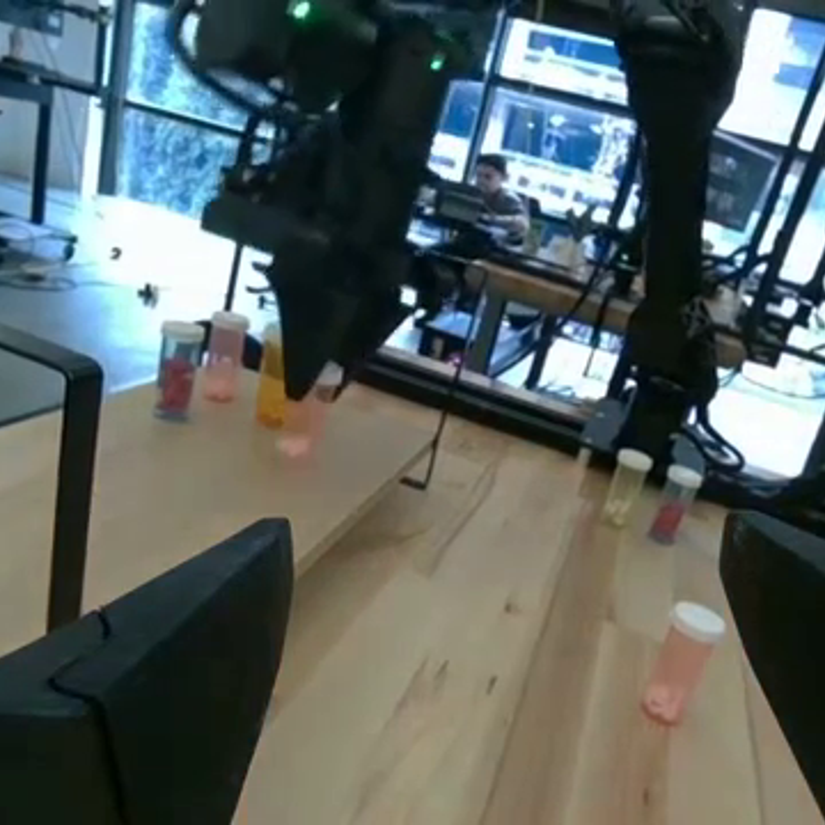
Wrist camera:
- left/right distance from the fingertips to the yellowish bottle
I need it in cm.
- left: 13.3 cm
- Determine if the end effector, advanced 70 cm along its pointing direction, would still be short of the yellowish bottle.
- no
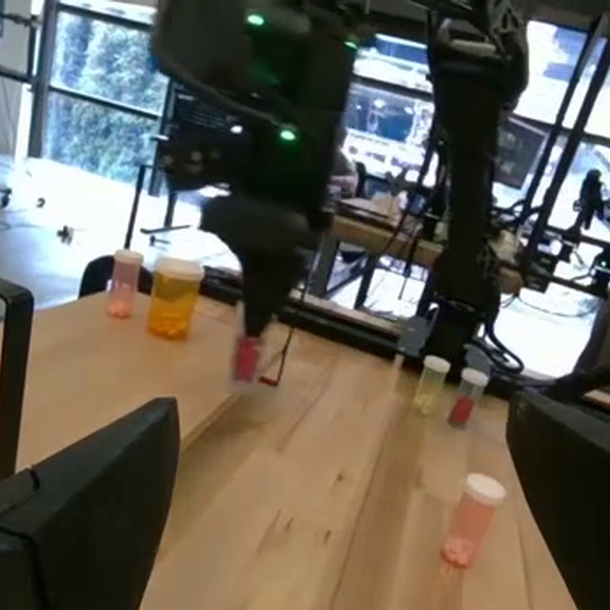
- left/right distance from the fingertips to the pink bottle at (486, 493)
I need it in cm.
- right: 12.1 cm
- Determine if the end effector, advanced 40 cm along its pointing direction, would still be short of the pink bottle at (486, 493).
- no
